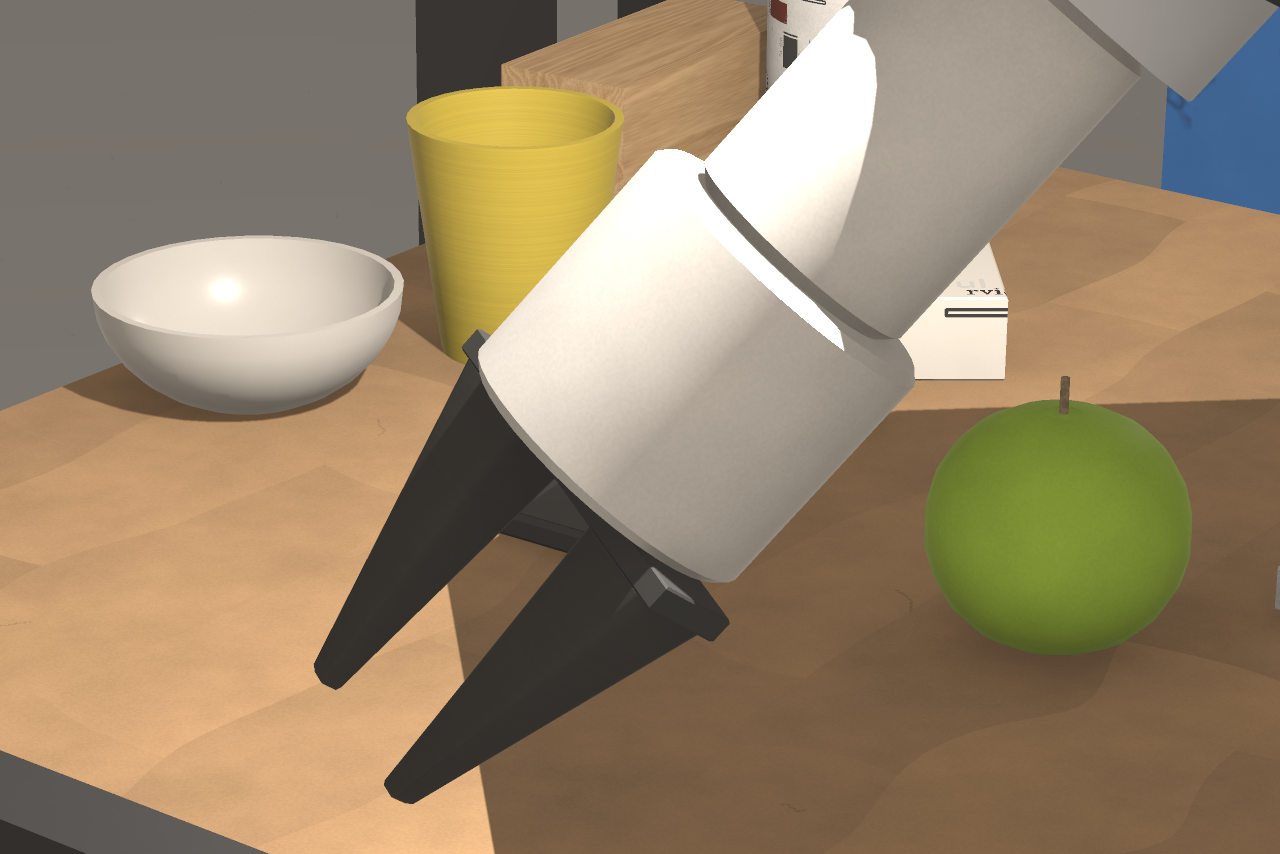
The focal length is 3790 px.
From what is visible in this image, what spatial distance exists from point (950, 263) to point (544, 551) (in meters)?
0.376

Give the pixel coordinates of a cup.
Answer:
(506, 193)

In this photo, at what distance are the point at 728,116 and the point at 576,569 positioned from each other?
62.7 cm

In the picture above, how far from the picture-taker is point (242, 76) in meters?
3.748

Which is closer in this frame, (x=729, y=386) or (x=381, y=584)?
(x=729, y=386)

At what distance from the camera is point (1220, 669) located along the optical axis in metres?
1.031

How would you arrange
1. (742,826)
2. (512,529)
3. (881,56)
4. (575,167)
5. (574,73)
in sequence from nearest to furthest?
(881,56), (742,826), (512,529), (575,167), (574,73)

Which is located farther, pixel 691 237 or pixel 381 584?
pixel 381 584

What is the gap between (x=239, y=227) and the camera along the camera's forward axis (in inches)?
130.35

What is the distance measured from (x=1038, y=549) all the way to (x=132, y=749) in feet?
0.797

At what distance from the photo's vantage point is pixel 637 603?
2.427 ft

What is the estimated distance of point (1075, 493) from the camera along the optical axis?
1001 mm

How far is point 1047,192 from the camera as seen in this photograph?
56.00 inches

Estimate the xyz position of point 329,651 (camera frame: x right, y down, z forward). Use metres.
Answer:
(-0.065, 0.047, 0.797)

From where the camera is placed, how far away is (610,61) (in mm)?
1333

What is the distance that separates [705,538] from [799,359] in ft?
0.138

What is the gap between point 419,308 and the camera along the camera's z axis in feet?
4.255

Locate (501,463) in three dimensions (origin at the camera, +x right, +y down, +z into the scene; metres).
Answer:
(-0.029, 0.008, 0.781)
